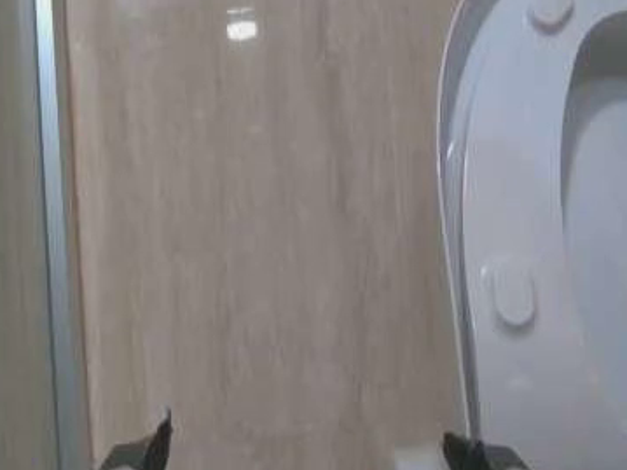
Q1. From the camera's viewpoint, is point (573, 311) closer in than point (91, 72)? (yes/no)
A1. Yes

Q2. please estimate depth for point (210, 177)
Tell me briefly.
A2. Point (210, 177) has a depth from the camera of 733 millimeters.

Q3. depth of point (360, 381)
Use a full sentence.
A3. Seen from the camera, point (360, 381) lies at a depth of 714 millimeters.

Q4. Straight-line distance, point (573, 311) to point (360, 381)? Tell me briefly.
A4. Point (573, 311) and point (360, 381) are 333 millimeters apart.

Q5. How far away does point (135, 315) sit from the point where this was shot? Use a full sentence.
A5. The distance from the camera to point (135, 315) comes out to 701 millimeters.

Q6. How much distance lies between point (240, 306) and point (210, 177), point to point? Use a full sentence.
A6. A straight line from point (240, 306) to point (210, 177) would be 131 millimeters long.

Q7. Now find how far point (222, 23) is from point (135, 315). Use a full sentence.
A7. The real-world distance between point (135, 315) and point (222, 23) is approximately 310 millimeters.

Q8. Can you tell how far point (240, 306) is from the camera? Tell me briefly.
A8. Along the camera's viewing axis, point (240, 306) is 715 millimeters out.

